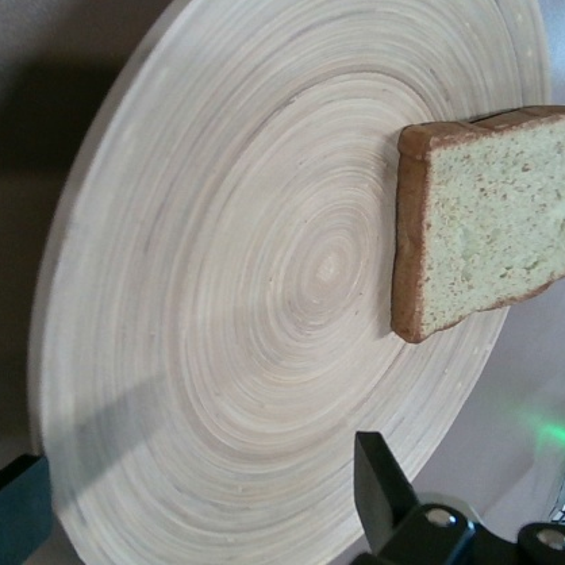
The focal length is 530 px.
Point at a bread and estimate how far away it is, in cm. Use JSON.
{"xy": [506, 193], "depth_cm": 25.8}
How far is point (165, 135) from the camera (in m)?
0.139
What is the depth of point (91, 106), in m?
0.156
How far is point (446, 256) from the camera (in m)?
0.257
